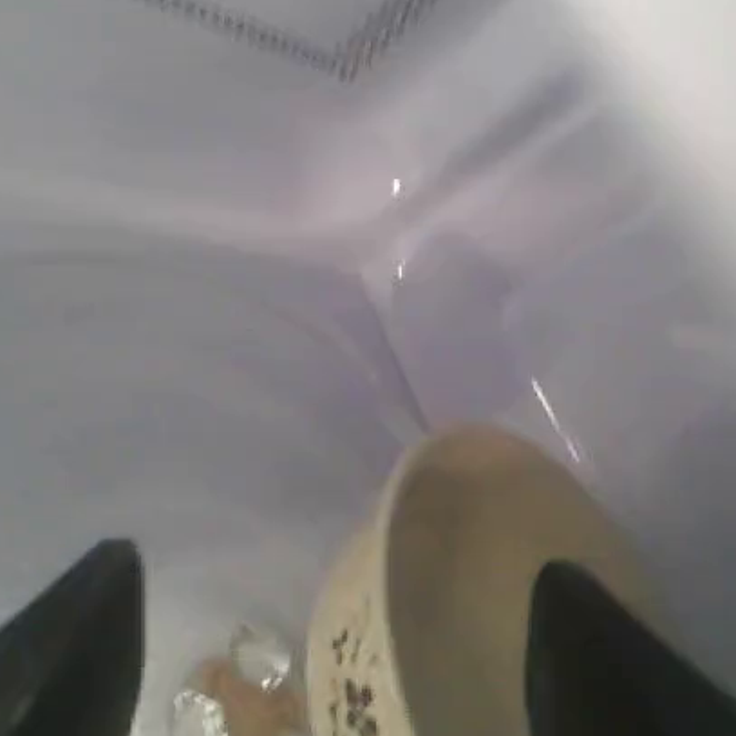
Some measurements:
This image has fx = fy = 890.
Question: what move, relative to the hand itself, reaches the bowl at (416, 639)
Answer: 21 mm to the right / 77 mm down / 99 mm forward

